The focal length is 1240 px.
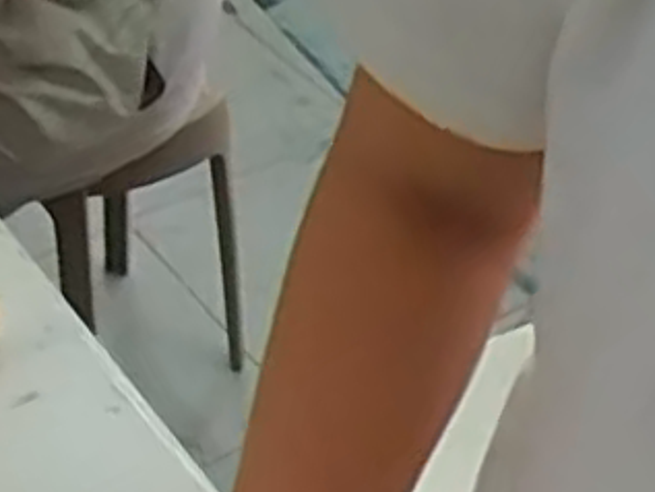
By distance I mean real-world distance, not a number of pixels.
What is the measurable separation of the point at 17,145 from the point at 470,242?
2.670 ft

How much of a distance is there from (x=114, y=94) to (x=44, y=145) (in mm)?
81

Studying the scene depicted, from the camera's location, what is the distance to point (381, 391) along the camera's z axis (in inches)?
15.27

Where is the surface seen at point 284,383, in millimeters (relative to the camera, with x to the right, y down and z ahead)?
(-14, 43, 387)

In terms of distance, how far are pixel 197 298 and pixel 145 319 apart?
0.075 m

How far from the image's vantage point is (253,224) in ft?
5.744

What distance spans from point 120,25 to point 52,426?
57.7 centimetres

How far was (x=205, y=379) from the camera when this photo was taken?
162.5 cm

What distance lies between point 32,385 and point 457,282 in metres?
0.312

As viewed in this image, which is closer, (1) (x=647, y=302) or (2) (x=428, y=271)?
(1) (x=647, y=302)

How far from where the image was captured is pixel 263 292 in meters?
1.710

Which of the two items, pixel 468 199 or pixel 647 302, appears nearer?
pixel 647 302

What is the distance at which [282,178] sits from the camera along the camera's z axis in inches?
72.11

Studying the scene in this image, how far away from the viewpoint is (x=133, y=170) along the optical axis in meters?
1.304

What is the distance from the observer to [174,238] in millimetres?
1822

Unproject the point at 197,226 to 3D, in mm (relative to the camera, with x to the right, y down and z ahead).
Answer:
(-193, -29, 1827)

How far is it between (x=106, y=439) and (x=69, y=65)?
589 millimetres

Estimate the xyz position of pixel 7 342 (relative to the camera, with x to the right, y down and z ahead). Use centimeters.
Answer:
(-17.1, 5.1, 64.8)

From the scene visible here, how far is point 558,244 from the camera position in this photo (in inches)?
12.15

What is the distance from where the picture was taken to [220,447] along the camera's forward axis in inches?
60.06
